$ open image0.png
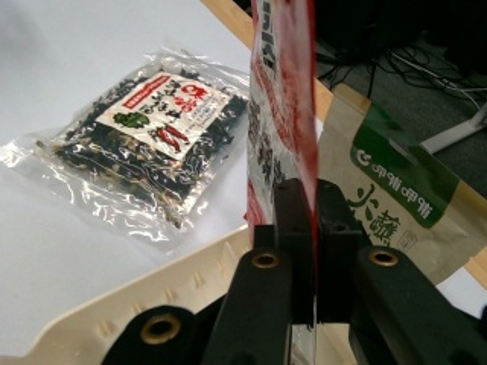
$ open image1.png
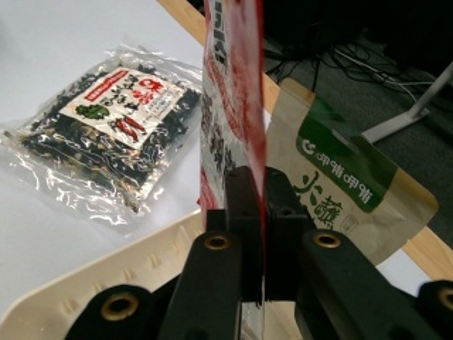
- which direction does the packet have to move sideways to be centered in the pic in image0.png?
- Left.
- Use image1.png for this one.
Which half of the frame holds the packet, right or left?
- Right.
